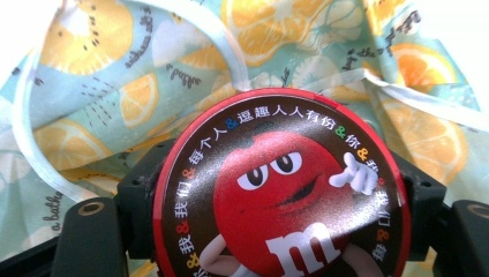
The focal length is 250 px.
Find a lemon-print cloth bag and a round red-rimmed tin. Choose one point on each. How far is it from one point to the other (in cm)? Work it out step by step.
Lemon-print cloth bag: at (129, 75), depth ≈ 12.8 cm
Round red-rimmed tin: at (247, 195), depth ≈ 6.9 cm
Gap across the image ≈ 7.6 cm
Depth gap = 12.8 - 6.9 = 5.9 cm
Straight-line distance = √(gap across the image² + depth gap²) = √(7.6² + 5.9²) = 9.6 cm
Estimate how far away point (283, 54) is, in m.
0.131
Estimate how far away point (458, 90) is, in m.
0.116
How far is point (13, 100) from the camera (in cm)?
9.5
